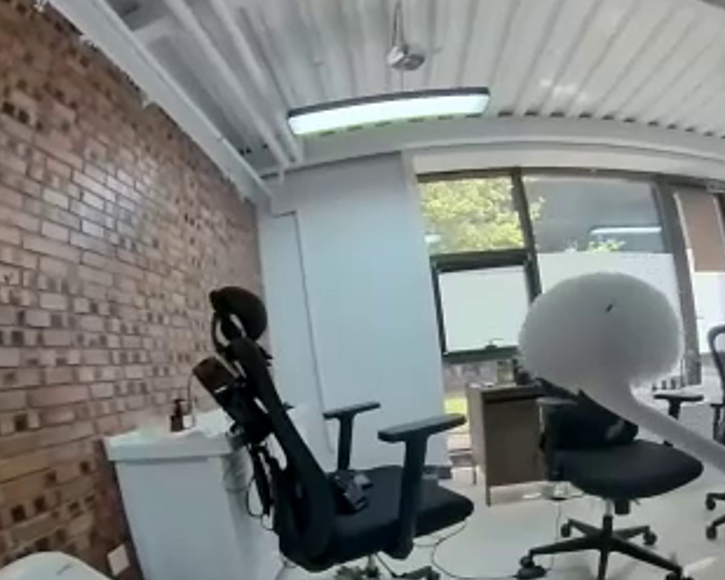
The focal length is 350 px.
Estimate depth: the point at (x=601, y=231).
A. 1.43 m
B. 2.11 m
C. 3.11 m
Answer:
C
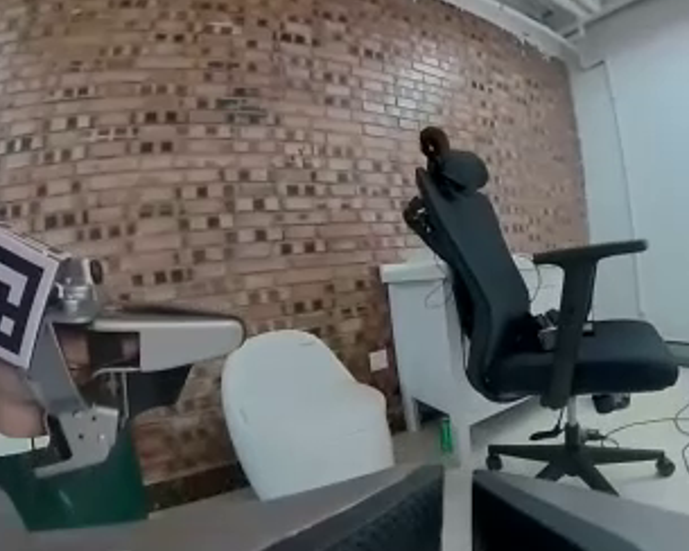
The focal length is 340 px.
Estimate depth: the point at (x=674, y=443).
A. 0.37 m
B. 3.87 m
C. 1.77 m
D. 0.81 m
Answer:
D
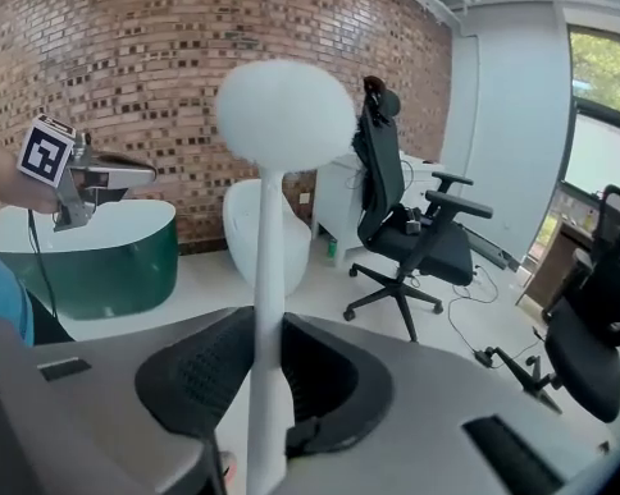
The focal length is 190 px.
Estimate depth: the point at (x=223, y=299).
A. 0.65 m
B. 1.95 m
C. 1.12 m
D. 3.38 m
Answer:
C
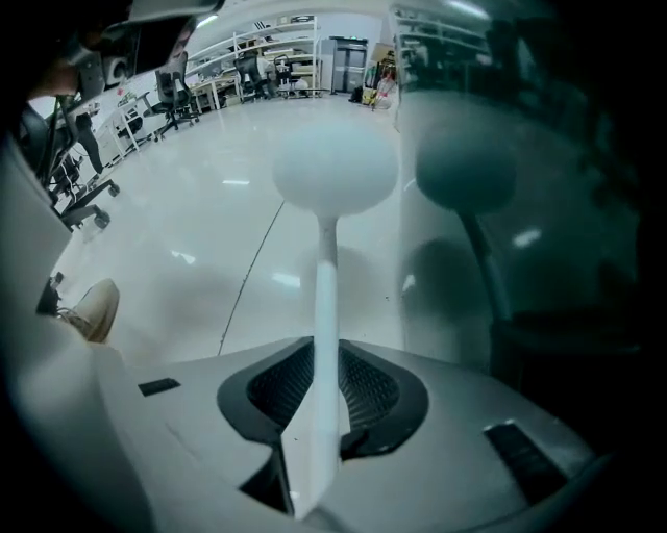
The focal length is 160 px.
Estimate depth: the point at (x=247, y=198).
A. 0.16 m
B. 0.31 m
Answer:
B
